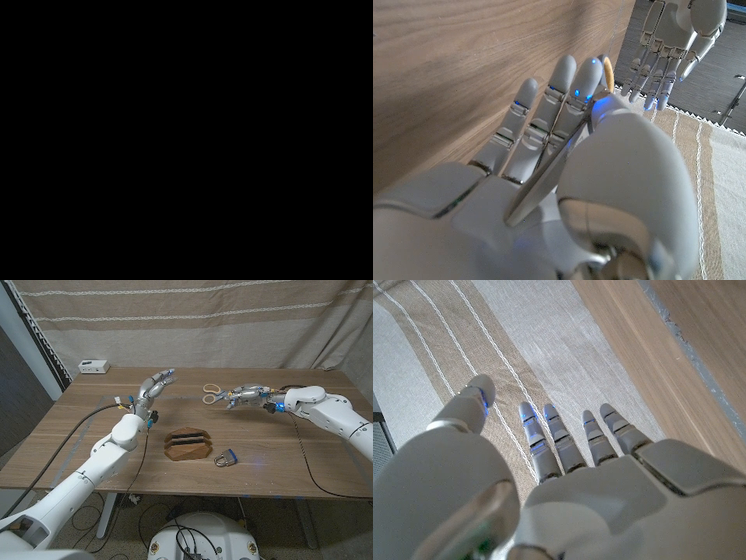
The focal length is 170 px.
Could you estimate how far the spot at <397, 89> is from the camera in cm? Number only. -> 13.7
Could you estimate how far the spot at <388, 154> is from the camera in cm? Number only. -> 14.8
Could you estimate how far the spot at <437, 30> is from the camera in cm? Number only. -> 14.5
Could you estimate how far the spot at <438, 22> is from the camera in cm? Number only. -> 14.3
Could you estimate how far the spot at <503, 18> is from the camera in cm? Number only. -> 19.4
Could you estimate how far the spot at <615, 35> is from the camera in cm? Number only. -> 62.2
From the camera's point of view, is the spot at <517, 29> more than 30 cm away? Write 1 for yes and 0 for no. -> 0
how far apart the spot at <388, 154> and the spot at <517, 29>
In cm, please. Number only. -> 17.7
